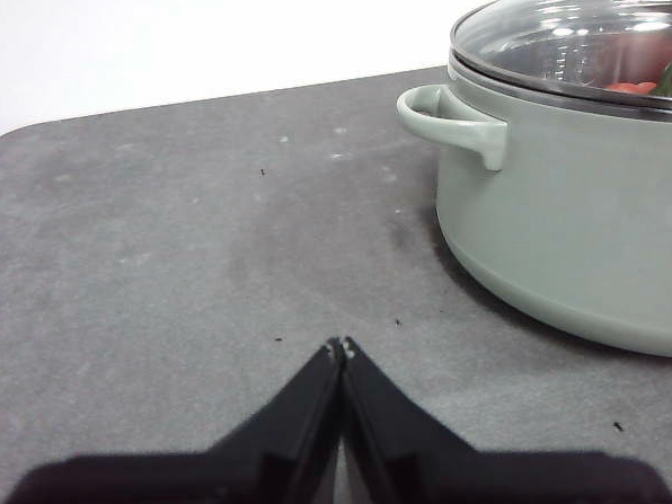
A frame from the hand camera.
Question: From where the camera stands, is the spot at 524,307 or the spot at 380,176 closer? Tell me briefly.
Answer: The spot at 524,307.

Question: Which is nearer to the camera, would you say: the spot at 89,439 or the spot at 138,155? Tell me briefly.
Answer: Looks like the spot at 89,439.

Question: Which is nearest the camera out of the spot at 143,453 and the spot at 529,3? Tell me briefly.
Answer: The spot at 143,453, by the look of it.

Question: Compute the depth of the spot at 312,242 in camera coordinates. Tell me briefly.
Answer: 39.6 cm or so.

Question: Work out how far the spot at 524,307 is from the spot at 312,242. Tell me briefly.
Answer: Around 17.2 cm.

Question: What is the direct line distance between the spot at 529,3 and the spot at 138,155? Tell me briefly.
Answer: About 42.5 cm apart.

